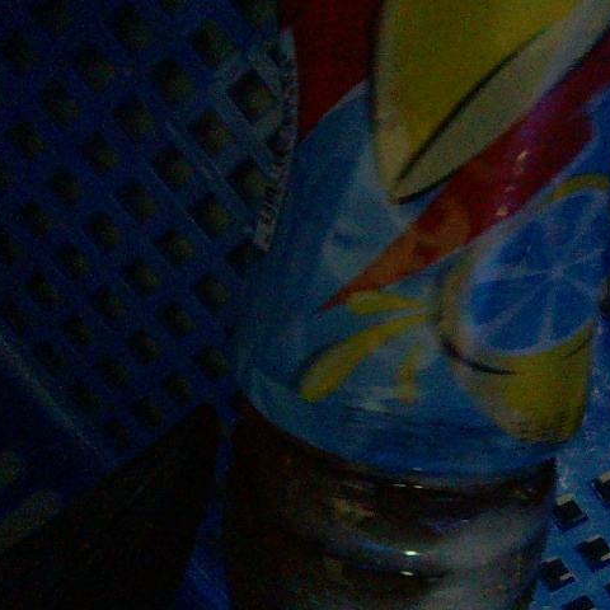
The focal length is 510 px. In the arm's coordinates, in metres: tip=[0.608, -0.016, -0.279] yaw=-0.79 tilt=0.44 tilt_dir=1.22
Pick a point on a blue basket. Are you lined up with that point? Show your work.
Blue basket: pixel (126, 115)
Spot straight below the gripper: (418, 424)
Gap right in the image ~ -0.080 m
Gap up in the image ~ 0.067 m
Image right, in the arm's axes = (cos(yaw), sin(yaw)) = (cos(-0.79), sin(-0.79)) = (0.704, -0.710)
Image up, in the arm's axes = (-sin(yaw), cos(yaw)) = (0.710, 0.704)
Move = gap right * image right + gap up * image up = -0.080 * (0.704, -0.710) + 0.067 * (0.710, 0.704) = (-0.009, 0.104) m
New position = tip + move = (0.608, -0.016) + (-0.009, 0.104) = (0.599, 0.088) m
Distance to move = sqrt((-0.009)**2 + 0.104**2) = 0.104 m
Lined up (within 0.02 m)? 0.104 >= 0.02, so no
